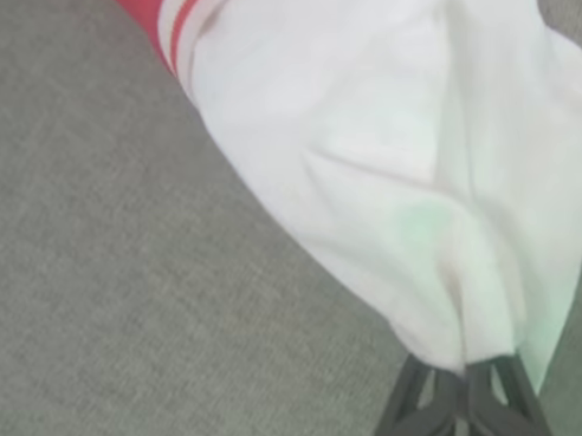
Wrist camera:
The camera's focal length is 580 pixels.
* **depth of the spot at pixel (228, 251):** 172 mm
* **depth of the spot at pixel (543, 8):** 162 mm
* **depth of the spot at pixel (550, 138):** 118 mm
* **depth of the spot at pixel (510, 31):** 129 mm
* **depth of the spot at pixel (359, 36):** 128 mm
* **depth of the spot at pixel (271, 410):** 157 mm
